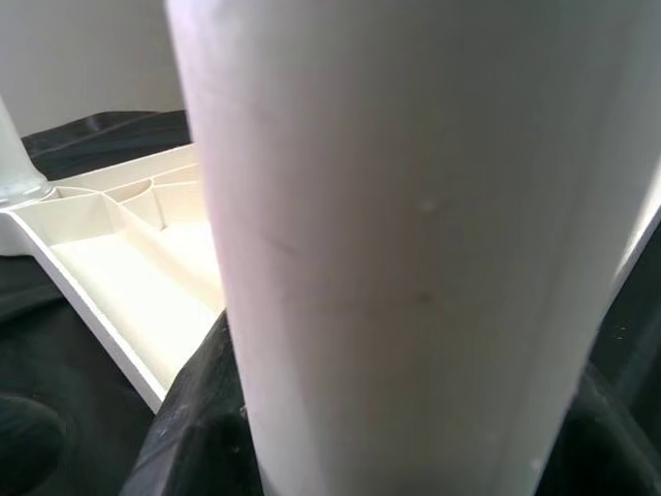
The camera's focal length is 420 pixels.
how far is the spot at x=77, y=240 from the spot at x=85, y=303 in real life
Report lengths in cm. Format: JSON
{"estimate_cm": 11.2}
how far is the spot at x=616, y=113 from the spot at x=169, y=157 in real life
Report lengths in cm. Format: JSON
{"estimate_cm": 32.0}
how far is the spot at x=595, y=254 from the spot at x=172, y=303 in real life
Report lengths in cm. Format: JSON
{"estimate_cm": 20.8}
